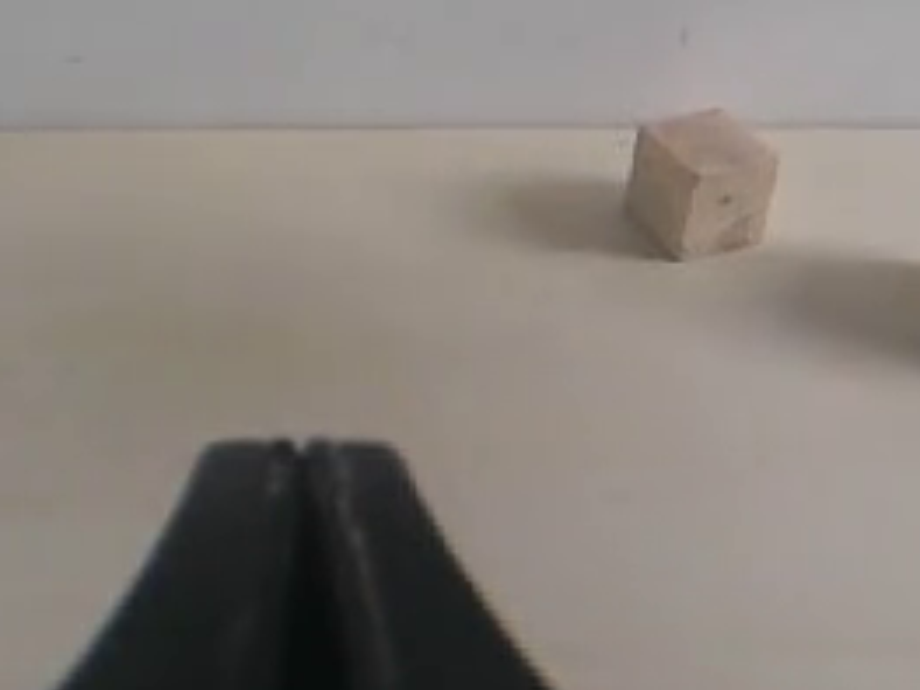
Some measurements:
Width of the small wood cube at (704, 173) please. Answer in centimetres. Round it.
My estimate is 5 centimetres.
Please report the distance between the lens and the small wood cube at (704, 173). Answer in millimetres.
About 644 millimetres.
